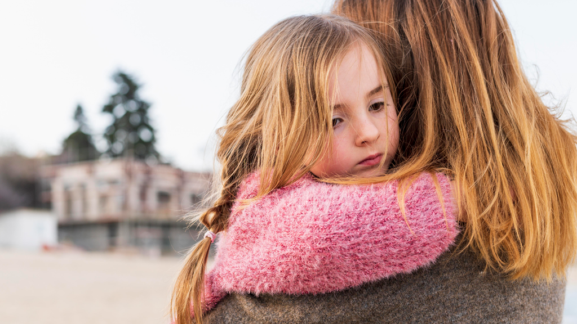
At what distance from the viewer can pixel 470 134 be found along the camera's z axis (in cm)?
104

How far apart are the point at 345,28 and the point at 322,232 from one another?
620 mm

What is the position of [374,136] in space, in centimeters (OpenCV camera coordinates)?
(22, -6, 115)

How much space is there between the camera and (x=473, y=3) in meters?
1.26

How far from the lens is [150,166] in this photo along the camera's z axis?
127 ft

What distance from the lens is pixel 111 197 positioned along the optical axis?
36219mm

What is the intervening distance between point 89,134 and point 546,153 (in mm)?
48522

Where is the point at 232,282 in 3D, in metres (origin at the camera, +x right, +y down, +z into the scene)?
(-0.13, 0.27, 1.03)

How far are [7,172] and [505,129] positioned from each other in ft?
161

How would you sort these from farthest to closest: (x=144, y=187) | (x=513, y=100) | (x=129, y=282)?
(x=144, y=187) > (x=129, y=282) > (x=513, y=100)

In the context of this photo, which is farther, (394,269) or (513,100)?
(513,100)

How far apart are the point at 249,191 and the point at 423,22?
2.15ft

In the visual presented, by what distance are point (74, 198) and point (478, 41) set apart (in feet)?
131

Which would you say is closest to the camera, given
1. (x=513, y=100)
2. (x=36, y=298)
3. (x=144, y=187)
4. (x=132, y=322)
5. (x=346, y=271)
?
(x=346, y=271)

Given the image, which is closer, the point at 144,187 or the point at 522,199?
the point at 522,199

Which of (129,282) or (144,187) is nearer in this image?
(129,282)

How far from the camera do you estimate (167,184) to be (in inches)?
1426

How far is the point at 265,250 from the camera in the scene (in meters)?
0.97

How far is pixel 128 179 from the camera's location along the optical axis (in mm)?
36500

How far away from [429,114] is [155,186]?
37.7m

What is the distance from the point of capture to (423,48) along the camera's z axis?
1191mm

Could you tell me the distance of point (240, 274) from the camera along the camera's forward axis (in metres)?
1.01

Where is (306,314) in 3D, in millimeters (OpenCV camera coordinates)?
(37, 314, 942)
